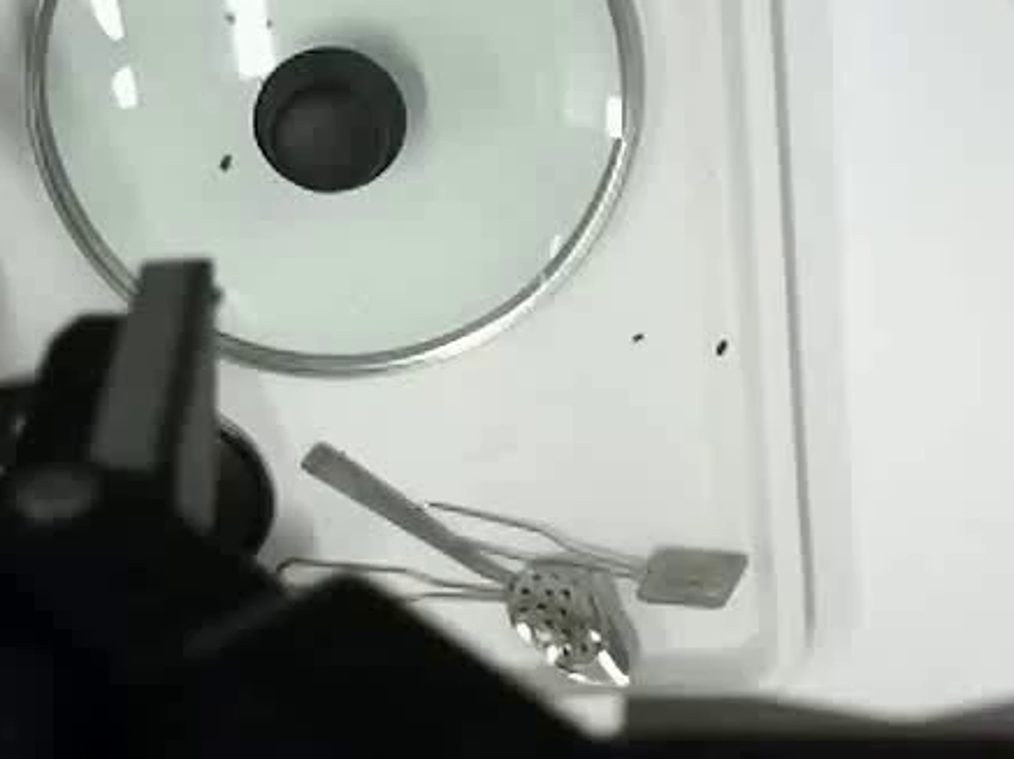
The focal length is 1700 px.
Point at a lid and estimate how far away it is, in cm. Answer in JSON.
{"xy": [335, 66], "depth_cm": 64.3}
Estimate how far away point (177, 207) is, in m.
0.71
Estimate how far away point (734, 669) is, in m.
0.76
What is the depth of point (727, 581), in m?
0.74
